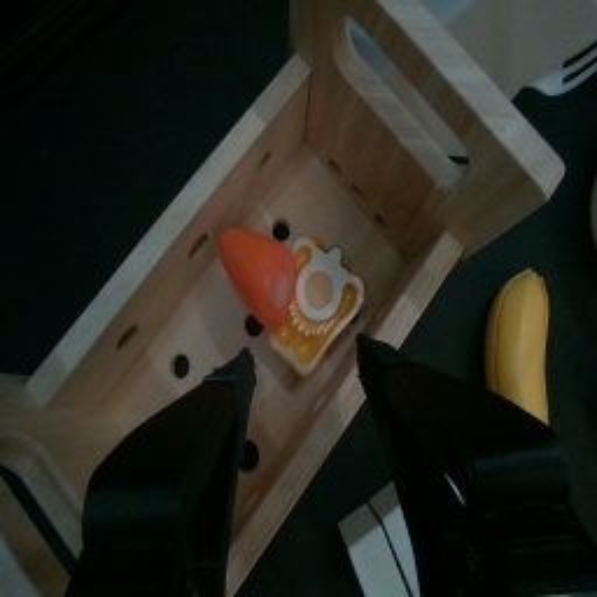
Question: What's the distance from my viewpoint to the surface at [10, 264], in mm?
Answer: about 261mm

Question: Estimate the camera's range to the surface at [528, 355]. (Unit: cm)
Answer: about 22.6cm

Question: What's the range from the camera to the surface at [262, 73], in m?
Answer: about 0.285m

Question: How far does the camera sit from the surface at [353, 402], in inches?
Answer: about 7.0in

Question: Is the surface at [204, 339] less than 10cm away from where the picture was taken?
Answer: no

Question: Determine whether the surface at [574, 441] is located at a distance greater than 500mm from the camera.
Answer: no

